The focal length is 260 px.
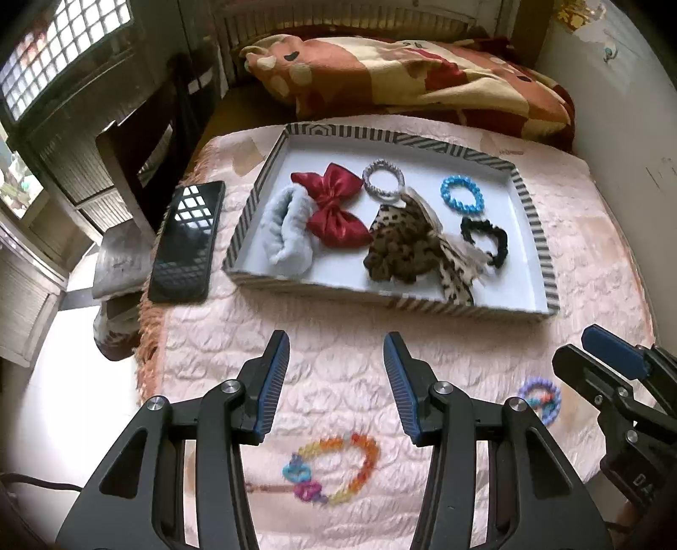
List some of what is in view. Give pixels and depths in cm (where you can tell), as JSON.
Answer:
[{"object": "black scrunchie", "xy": [486, 241], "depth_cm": 26.0}, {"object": "silver-grey coil hair tie", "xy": [382, 178]}, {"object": "pale grey fluffy scrunchie", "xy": [288, 237], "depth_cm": 21.2}, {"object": "leopard-print scrunchie", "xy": [401, 250], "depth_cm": 23.0}, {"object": "red satin bow", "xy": [334, 207], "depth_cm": 25.5}, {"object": "striped-rimmed white tray", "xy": [528, 203], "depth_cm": 25.4}]

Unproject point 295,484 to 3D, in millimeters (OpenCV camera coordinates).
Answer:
(-32, 169, 160)

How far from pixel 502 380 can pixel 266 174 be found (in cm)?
32.4

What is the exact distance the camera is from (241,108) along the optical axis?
1.351ft

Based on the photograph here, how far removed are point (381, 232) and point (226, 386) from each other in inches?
8.16

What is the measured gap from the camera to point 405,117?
1.058 feet

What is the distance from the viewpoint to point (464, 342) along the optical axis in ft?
0.700

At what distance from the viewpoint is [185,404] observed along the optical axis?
7.1 centimetres

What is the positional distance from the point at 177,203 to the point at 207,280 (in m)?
0.128

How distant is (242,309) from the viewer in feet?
0.742

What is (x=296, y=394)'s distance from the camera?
197mm

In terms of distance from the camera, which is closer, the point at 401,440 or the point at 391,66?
the point at 401,440

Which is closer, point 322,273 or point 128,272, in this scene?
point 322,273

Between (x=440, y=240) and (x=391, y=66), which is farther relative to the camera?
(x=391, y=66)

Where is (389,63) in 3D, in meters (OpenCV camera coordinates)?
(0.077, -0.302, 0.274)

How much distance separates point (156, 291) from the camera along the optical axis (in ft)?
0.743

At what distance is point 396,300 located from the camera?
0.658 feet

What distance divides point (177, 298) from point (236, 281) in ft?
0.228
